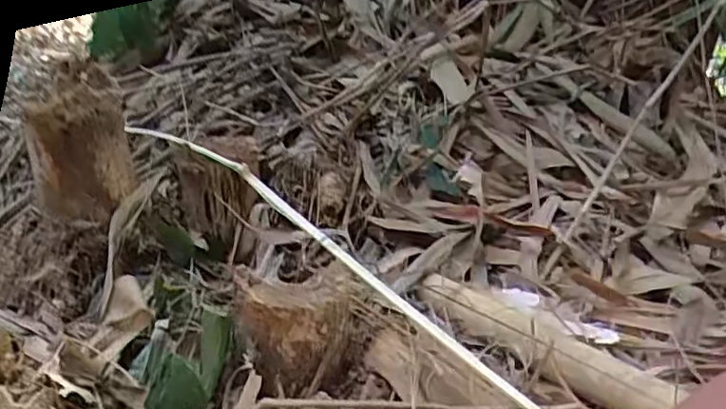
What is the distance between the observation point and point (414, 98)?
1.078 metres

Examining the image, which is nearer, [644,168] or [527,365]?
[527,365]

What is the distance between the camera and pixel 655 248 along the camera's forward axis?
80.7cm

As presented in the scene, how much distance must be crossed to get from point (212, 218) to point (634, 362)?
544 mm

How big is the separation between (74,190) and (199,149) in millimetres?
160

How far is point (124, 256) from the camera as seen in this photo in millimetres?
806

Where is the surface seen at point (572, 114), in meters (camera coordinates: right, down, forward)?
(0.338, -0.145, 1.041)

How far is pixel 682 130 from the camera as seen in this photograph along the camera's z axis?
115.0 centimetres

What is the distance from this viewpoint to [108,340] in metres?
0.704

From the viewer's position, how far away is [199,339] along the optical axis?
0.658 meters

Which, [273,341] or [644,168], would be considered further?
[644,168]

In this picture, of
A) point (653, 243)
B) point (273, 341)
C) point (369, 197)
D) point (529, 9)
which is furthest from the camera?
point (529, 9)

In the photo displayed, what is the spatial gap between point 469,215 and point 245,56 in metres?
0.512

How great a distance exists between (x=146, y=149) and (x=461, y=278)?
591 mm

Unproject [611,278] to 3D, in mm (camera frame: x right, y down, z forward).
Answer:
(294, 87, 764)

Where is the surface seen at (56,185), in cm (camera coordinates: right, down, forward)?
(-37.6, -2.3, 79.2)

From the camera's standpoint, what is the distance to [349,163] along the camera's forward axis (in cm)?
100.1

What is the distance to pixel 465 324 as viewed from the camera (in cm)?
73.0

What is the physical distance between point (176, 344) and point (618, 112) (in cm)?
78.1

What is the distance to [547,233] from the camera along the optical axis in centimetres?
80.7

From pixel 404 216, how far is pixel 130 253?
0.359m

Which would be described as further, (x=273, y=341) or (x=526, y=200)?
(x=526, y=200)

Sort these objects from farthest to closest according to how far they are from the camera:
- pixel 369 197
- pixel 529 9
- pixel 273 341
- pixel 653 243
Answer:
pixel 529 9 → pixel 369 197 → pixel 653 243 → pixel 273 341
